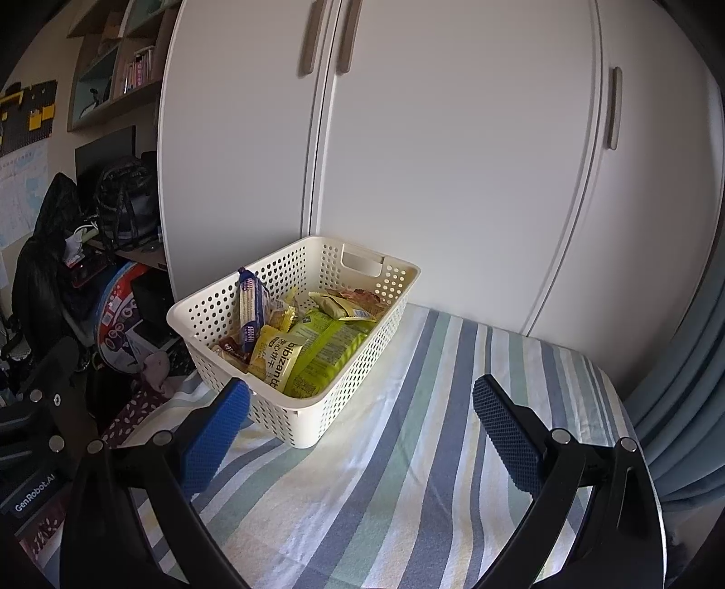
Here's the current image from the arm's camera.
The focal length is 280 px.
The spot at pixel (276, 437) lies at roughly 24.6 cm from the camera.
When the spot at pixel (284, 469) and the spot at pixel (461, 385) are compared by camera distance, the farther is the spot at pixel (461, 385).
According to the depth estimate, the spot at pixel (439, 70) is 29.3 cm from the camera.
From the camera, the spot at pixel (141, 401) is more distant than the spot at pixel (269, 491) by 41.4 cm.
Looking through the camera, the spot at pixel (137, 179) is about 66.1 cm away.
